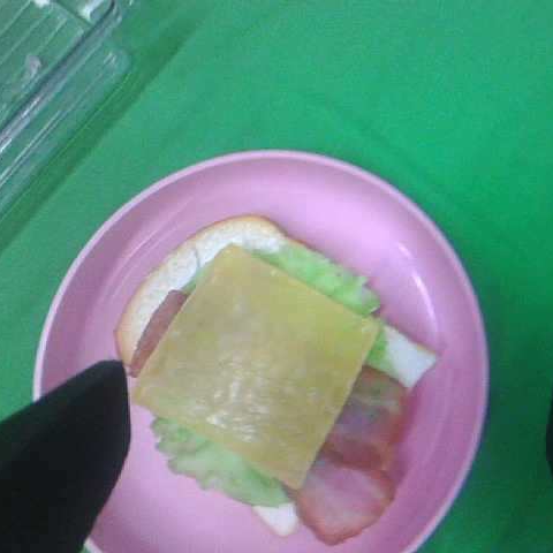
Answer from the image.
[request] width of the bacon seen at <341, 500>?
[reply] approximately 3.7 centimetres
